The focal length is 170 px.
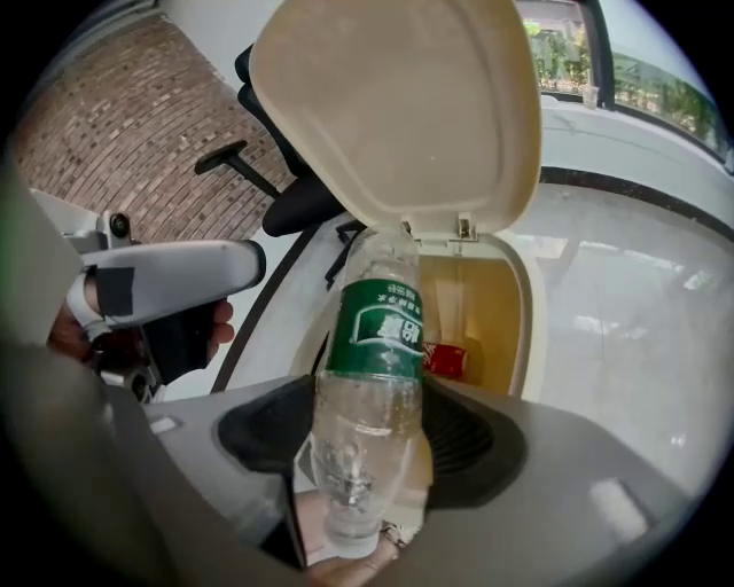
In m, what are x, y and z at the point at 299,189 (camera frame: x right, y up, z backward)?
(-0.219, 0.332, -0.480)

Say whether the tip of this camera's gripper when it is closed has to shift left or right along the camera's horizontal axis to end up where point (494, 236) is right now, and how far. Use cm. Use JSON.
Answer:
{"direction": "right", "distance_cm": 13.2}

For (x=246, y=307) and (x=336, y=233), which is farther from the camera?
(x=336, y=233)

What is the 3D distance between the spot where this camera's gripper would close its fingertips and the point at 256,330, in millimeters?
1141

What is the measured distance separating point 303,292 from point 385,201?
875mm

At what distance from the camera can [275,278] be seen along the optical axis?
1.099 m

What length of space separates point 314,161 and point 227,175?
3.908 ft

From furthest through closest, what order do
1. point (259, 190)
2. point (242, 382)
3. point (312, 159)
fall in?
point (259, 190) → point (242, 382) → point (312, 159)

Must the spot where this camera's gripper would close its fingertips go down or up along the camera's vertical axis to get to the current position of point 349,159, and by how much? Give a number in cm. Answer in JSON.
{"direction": "up", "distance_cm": 18.6}

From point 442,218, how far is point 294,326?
86.0 cm

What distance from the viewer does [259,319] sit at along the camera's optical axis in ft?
3.362

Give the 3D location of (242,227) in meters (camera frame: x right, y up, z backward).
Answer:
(-0.801, 0.424, -0.918)

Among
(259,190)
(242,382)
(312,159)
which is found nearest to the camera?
(312,159)

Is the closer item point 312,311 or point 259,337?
point 312,311

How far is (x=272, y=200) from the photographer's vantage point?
1042 mm

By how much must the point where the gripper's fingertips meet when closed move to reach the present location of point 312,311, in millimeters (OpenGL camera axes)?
(-274, -32, -730)

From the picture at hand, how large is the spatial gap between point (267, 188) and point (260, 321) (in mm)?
802

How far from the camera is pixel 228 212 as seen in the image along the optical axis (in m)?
0.831

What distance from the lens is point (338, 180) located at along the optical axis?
6.26 inches

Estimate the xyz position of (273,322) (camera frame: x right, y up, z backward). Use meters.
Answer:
(-0.565, -0.169, -0.945)

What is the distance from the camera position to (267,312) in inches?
40.34

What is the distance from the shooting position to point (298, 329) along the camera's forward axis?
81.8cm

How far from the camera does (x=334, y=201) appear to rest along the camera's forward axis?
37.5cm

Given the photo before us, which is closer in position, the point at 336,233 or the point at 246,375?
the point at 246,375

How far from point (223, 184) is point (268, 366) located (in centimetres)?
110.4

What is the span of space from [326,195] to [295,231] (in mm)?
138

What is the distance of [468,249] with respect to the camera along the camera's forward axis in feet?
0.557
